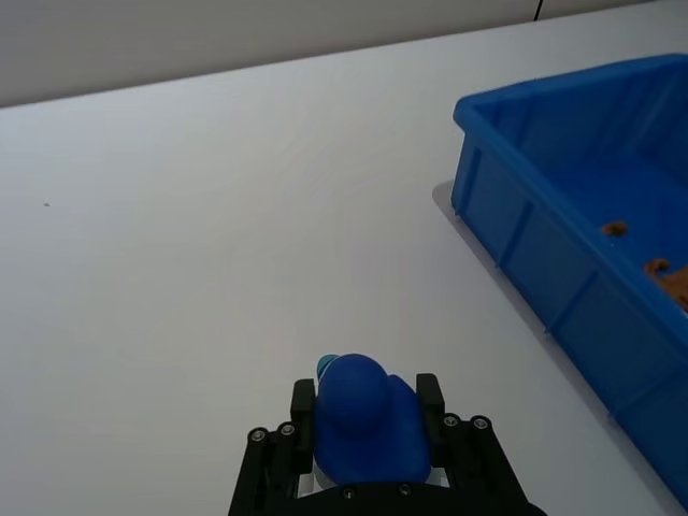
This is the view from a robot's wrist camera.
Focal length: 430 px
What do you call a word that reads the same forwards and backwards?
A palindrome

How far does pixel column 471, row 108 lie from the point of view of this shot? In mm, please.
About 217 mm.

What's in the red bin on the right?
The bin on the right is blue, not red, and there's something brown in it.

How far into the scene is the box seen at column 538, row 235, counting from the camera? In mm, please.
About 201 mm.

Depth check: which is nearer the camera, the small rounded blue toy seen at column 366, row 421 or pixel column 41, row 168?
The small rounded blue toy seen at column 366, row 421.

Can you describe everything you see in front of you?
My black gripper is at the bottom of the view with a smooth, rounded blue object between its fingers. Below it is a white surface, mostly bare, with a blue plastic bin on the right that has something brown inside. A plain greyish wall or panel runs along the top.

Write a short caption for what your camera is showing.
Gripper holding a rounded blue object

